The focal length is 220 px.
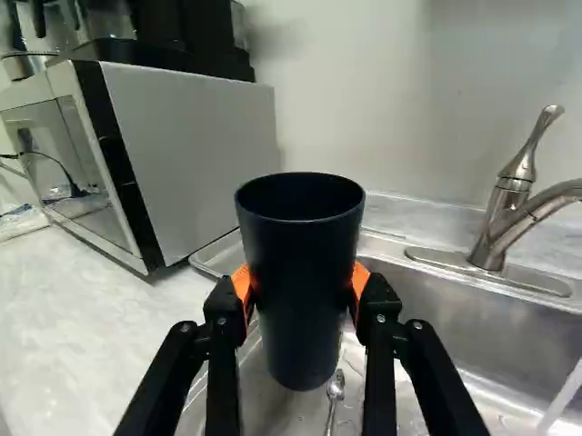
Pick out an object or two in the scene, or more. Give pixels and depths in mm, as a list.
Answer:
- dark cup (300,240): 101 mm
- sink (436,310): 410 mm
- tray (211,259): 431 mm
- spoon (336,386): 410 mm
- faucet (496,228): 345 mm
- microwave (195,154): 368 mm

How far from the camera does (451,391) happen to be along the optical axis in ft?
0.286

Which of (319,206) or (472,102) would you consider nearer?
(319,206)

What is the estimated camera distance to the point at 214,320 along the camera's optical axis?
0.120 metres

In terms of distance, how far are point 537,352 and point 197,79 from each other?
0.712 metres

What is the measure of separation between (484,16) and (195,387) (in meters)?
0.673

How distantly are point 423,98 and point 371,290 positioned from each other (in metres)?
0.458

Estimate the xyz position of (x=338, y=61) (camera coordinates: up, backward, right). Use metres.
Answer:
(0.363, -0.467, 0.086)

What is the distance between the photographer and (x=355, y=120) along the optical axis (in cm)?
49.8

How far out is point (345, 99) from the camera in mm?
491

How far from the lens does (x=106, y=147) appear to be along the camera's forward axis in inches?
10.34

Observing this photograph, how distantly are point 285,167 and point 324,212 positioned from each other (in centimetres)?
49.7

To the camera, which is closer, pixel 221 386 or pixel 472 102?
pixel 221 386

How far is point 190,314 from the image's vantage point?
1.035ft

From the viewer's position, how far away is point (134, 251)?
33.2 cm

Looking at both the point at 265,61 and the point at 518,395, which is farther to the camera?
the point at 265,61

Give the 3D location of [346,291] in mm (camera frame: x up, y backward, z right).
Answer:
(-41, -140, 30)

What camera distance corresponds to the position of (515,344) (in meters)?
0.357
